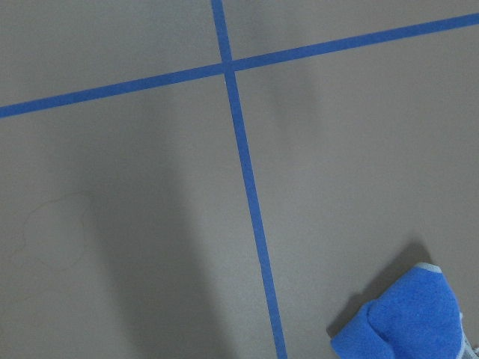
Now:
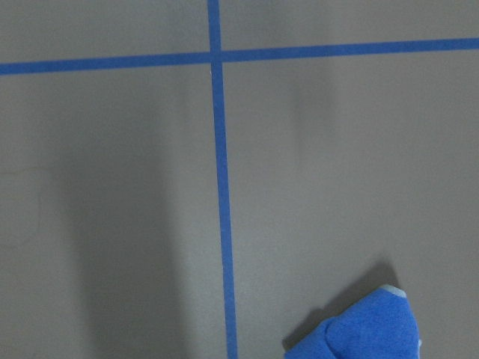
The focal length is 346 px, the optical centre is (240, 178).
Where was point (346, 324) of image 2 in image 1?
[387, 304]
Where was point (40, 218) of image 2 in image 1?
[84, 239]
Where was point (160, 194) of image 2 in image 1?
[192, 203]
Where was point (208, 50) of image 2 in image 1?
[220, 61]
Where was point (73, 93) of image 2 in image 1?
[100, 119]
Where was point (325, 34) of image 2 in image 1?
[329, 30]
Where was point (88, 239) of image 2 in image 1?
[131, 254]
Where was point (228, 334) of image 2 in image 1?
[274, 328]
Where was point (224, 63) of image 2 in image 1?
[236, 72]
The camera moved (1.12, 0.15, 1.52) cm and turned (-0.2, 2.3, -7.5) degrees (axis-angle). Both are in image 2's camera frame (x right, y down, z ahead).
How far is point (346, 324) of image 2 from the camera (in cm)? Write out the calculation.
In image 1: (387, 304)
Lens distortion: small
With the camera's turn undone = (387, 304) rotated by (0.2, -2.3, 7.5) degrees = (354, 318)
Disparity in x = 354 − 346 = 8 px, too small to triangulate
Depth ≈ 30.7 cm
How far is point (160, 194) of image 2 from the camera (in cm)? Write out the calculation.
In image 1: (192, 203)
Lens distortion: small
With the camera's turn undone = (192, 203) rotated by (0.2, -2.3, 7.5) degrees = (175, 195)
Disparity in x = 175 − 160 = 15 px
Pixels from centre = 175 − 240 = -65 px
Depth = (focal length × move right − pixels from centre × move ahead) ÷ disparity = (346 × 1.12 − (-65) × 1.52) ÷ 15 = (387.52 − (-98.8)) ÷ 15 = 486.32 ÷ 15 = 32.4 cm
